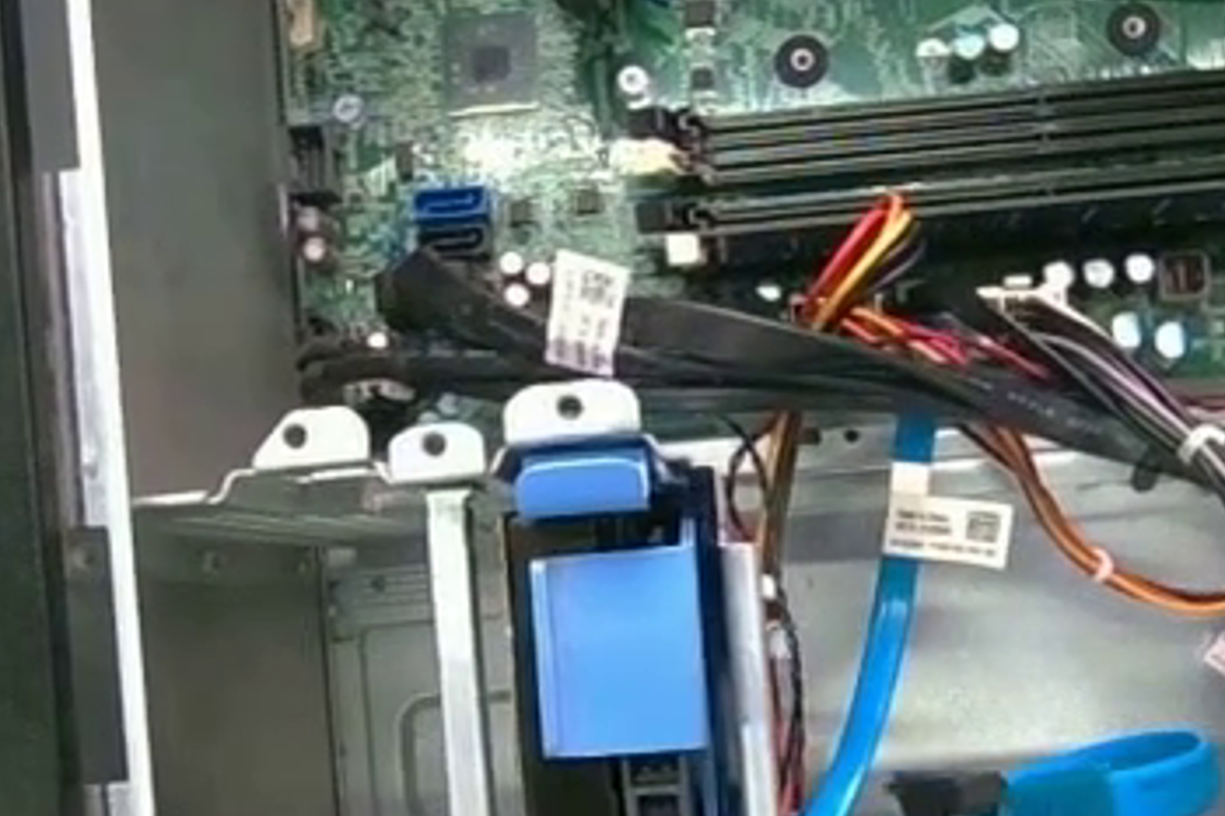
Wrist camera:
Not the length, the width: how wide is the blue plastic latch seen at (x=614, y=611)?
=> 21 mm
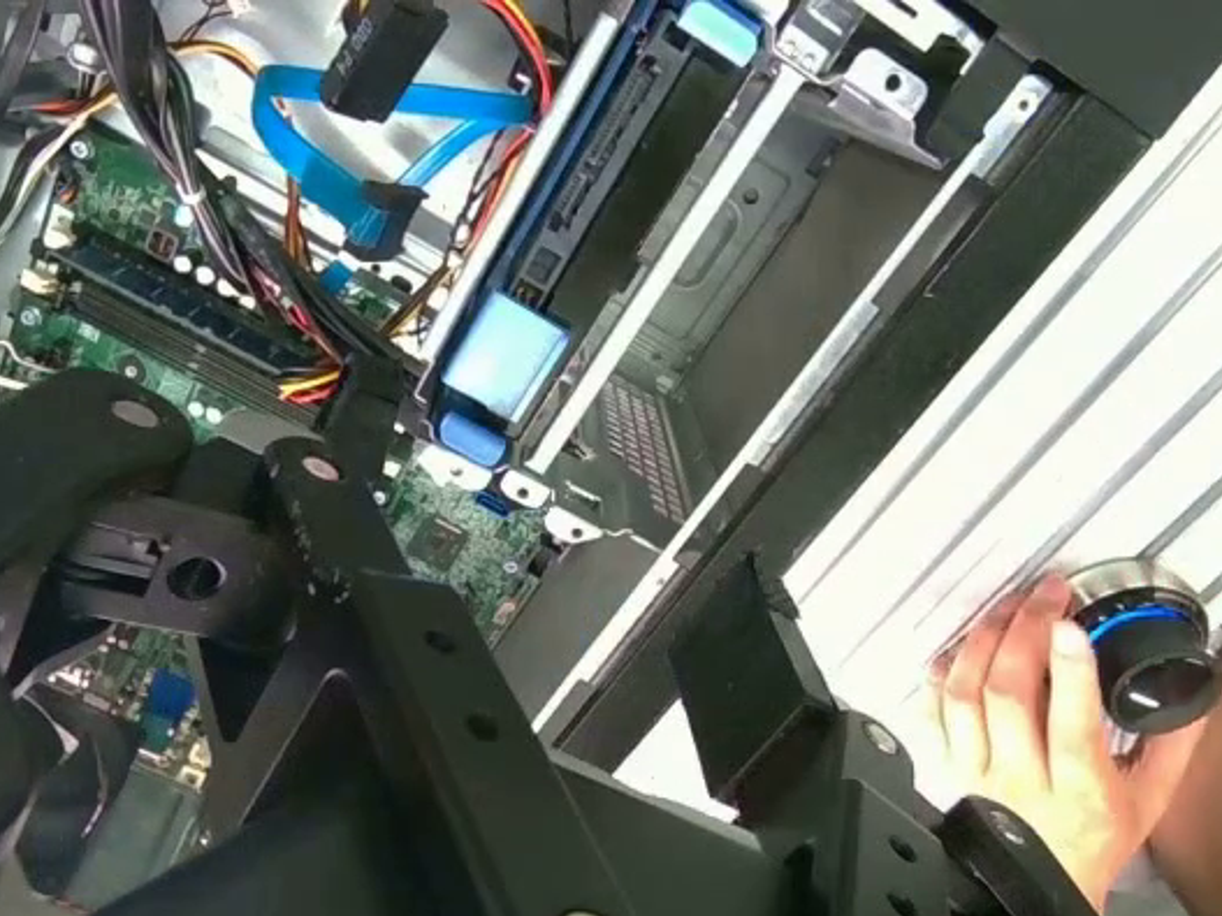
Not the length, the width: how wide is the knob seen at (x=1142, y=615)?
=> 50 mm
